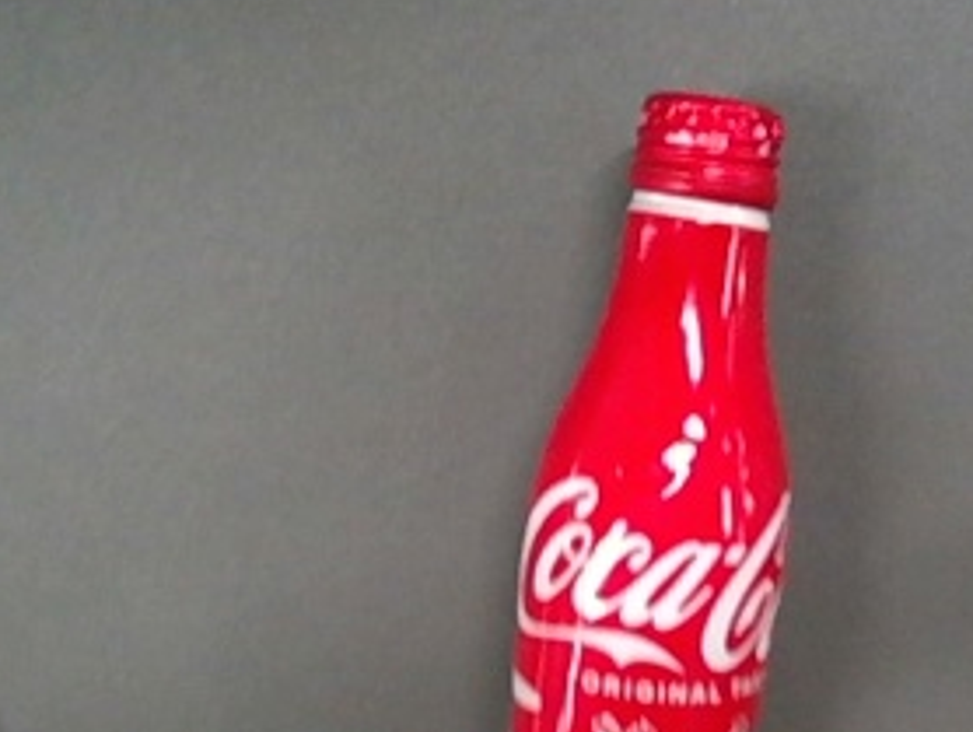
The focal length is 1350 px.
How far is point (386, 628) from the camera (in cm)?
30.2
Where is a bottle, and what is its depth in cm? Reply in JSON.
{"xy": [663, 488], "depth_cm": 24.4}
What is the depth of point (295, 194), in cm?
28.1
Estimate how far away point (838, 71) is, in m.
0.274
